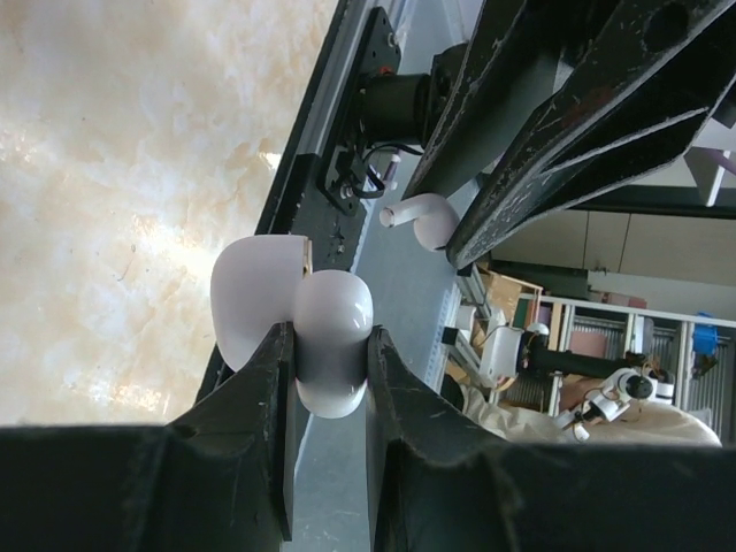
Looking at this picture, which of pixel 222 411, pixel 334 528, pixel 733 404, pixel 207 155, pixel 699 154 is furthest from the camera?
pixel 733 404

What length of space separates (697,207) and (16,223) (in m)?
4.914

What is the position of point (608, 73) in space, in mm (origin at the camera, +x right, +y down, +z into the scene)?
(55, -47, 118)

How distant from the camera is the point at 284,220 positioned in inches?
15.56

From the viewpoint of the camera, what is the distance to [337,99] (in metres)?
0.429

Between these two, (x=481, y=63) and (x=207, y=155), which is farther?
(x=207, y=155)

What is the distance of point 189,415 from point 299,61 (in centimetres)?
35.5

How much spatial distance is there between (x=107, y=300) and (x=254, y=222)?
0.129 meters

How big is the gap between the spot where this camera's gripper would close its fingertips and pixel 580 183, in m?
0.093

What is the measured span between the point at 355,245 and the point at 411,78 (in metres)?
0.164

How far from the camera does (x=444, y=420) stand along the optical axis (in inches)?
3.36

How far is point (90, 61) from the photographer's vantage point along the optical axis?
0.222m

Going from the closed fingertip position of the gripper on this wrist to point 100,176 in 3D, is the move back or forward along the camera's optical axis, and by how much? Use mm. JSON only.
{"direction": "forward", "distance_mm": 87}

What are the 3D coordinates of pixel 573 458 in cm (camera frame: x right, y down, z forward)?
(1.4, 1.2, 3.5)

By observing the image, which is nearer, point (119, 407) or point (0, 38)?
point (0, 38)

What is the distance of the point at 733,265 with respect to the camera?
4289 millimetres

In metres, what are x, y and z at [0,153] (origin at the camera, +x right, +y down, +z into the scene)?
(-0.151, -0.050, 0.191)

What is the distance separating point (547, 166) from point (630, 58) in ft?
0.115

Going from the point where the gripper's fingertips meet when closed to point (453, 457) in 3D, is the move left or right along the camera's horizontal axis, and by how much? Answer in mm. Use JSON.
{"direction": "right", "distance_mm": 23}

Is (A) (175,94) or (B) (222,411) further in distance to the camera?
(A) (175,94)

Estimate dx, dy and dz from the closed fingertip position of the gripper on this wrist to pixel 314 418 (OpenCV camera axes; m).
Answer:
(-0.040, 0.116, 0.323)

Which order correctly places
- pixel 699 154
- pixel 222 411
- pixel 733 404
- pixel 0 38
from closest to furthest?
pixel 222 411 → pixel 0 38 → pixel 699 154 → pixel 733 404

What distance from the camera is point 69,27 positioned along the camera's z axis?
211 mm

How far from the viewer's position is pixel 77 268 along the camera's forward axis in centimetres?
23.1

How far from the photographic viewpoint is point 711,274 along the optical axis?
4.364 m

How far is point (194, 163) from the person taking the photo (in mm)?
294

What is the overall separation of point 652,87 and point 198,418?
0.469 feet
